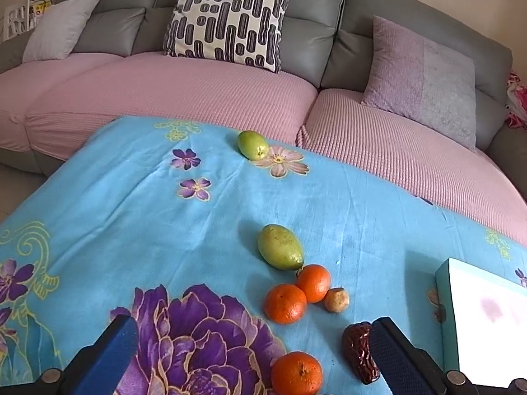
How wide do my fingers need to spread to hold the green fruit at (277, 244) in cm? 4.2 centimeters
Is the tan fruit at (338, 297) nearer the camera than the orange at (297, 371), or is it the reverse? the orange
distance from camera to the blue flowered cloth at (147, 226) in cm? 27.6 centimeters
